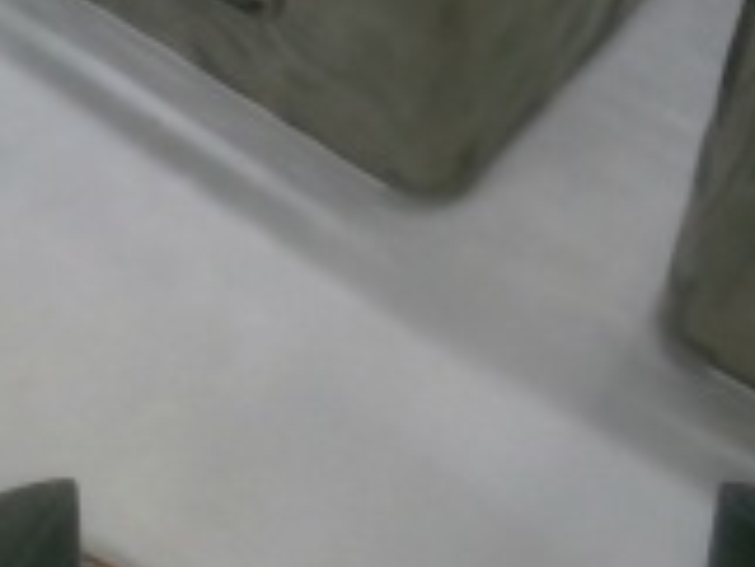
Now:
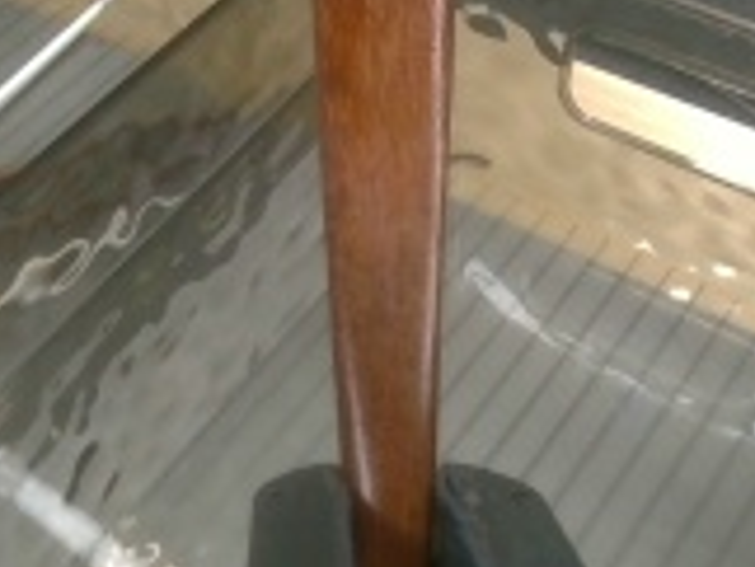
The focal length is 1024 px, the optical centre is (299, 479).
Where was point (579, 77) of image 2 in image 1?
out of view
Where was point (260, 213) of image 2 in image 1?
out of view
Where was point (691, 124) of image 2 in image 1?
out of view
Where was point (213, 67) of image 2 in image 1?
out of view
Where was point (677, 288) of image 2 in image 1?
out of view
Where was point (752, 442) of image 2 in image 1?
out of view
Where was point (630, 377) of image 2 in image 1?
out of view
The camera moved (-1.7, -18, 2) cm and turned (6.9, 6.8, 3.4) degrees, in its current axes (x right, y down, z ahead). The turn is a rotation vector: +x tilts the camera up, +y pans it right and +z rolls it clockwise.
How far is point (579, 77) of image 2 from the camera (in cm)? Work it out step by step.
In image 1: out of view, so can't triangulate
Depth ≈ 27.6 cm
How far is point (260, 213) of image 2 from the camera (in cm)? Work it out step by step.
In image 1: out of view, so can't triangulate
Depth ≈ 29.1 cm
